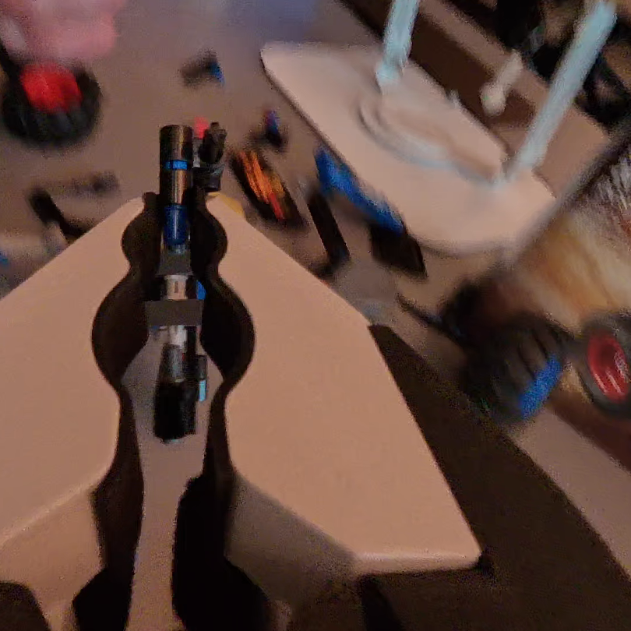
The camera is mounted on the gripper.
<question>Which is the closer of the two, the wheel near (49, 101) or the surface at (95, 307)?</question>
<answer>the surface at (95, 307)</answer>
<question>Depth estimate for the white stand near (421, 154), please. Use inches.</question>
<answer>approximately 18.5 in</answer>
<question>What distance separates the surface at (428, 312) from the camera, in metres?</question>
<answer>approximately 0.369 m</answer>
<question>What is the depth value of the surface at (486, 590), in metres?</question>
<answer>approximately 0.069 m</answer>
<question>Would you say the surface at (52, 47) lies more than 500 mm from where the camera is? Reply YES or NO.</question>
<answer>NO</answer>
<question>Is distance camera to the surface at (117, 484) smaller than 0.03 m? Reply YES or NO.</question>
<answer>NO</answer>
